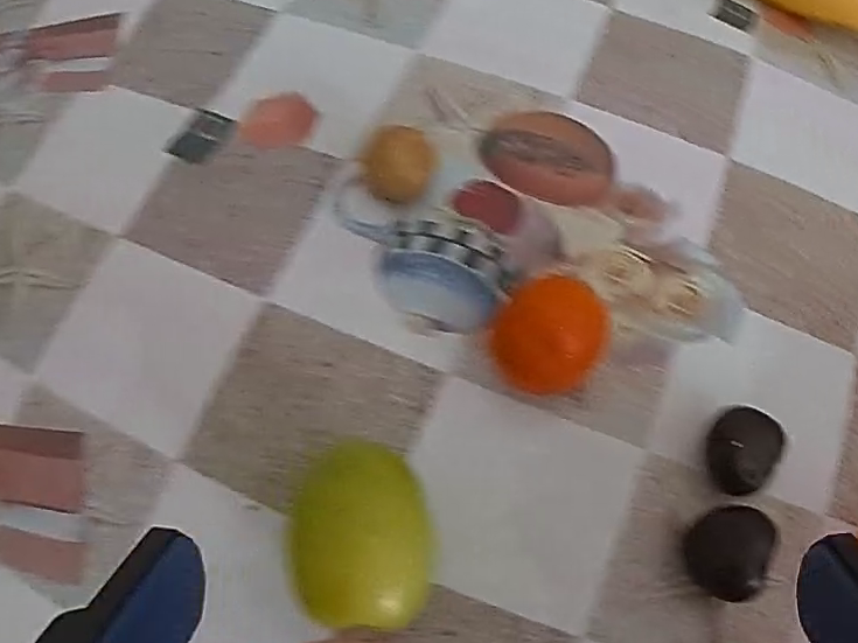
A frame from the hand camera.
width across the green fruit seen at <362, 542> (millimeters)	37
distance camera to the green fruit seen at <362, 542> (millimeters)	170
